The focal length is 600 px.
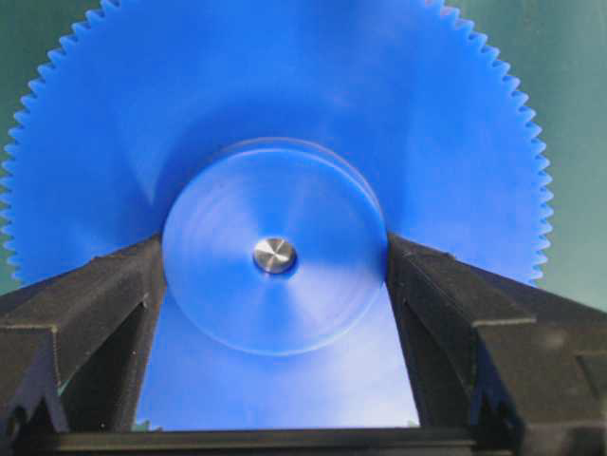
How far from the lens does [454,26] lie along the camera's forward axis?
16.1 centimetres

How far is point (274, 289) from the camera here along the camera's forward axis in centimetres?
16.9

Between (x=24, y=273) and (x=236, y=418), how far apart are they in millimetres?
81

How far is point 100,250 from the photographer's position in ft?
0.58

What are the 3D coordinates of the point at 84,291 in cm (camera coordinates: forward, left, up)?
(11.9, 4.1, -1.3)

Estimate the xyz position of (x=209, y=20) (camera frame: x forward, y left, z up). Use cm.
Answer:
(15.7, 2.2, 5.3)

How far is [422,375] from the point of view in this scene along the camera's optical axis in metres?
0.13

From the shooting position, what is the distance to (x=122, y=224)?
0.18m

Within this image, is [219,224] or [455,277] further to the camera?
[219,224]

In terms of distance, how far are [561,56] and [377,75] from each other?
0.326ft

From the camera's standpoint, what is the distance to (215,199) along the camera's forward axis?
0.16 m

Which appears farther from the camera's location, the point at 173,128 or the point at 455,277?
the point at 173,128

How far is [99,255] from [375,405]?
0.323ft

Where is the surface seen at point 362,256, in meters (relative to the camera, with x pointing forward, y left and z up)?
(0.164, -0.019, -0.009)

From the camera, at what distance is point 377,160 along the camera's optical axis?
172 mm

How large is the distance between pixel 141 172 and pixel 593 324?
123 millimetres

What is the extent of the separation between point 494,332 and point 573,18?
0.556 ft

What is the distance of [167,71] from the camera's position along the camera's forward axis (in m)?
0.16

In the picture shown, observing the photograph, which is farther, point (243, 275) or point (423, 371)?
point (243, 275)

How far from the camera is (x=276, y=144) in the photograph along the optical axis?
0.528ft

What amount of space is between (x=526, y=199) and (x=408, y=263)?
60 mm
